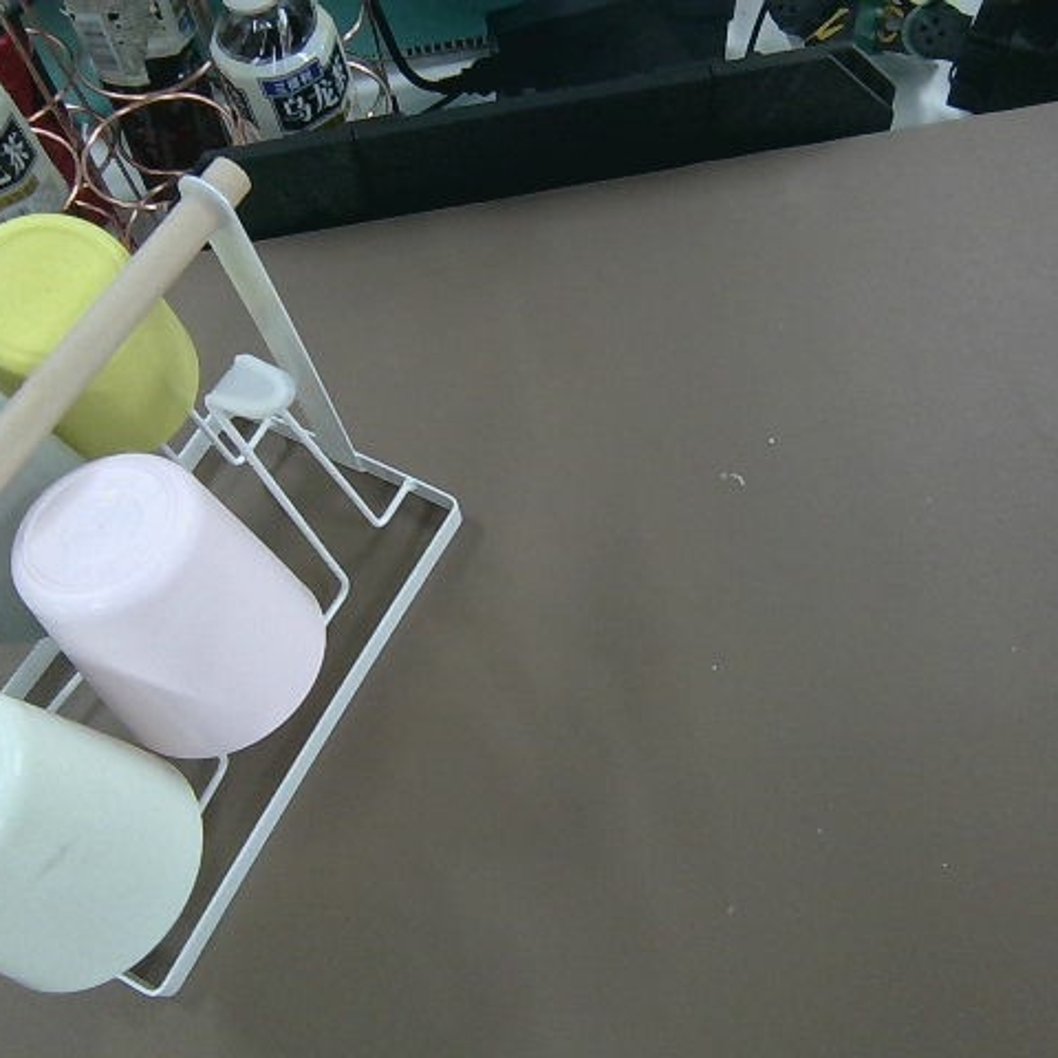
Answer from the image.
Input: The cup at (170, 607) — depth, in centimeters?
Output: About 28.7 cm
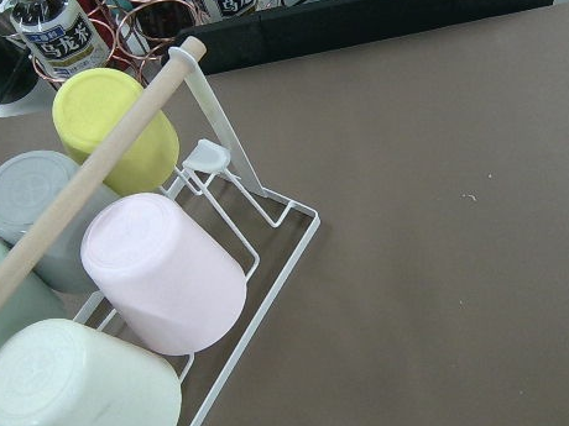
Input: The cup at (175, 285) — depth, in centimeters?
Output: About 30.9 cm
